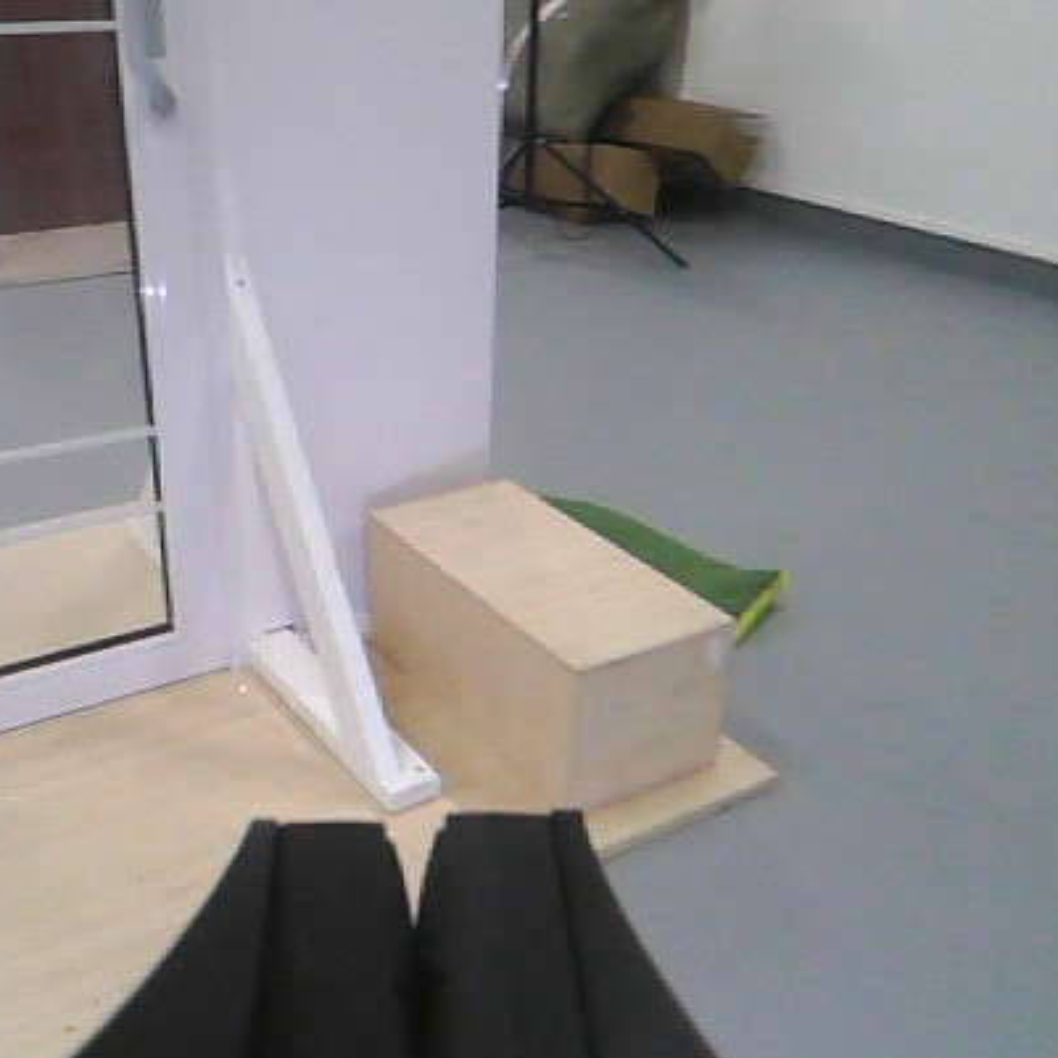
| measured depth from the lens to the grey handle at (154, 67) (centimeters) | 144.9 |
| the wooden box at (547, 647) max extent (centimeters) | 53.7 |
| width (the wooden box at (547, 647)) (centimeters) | 31.3 |
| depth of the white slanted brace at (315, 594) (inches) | 62.3 |
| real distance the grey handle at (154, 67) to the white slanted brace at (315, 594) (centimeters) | 62.2 |
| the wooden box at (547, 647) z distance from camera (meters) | 1.495 |
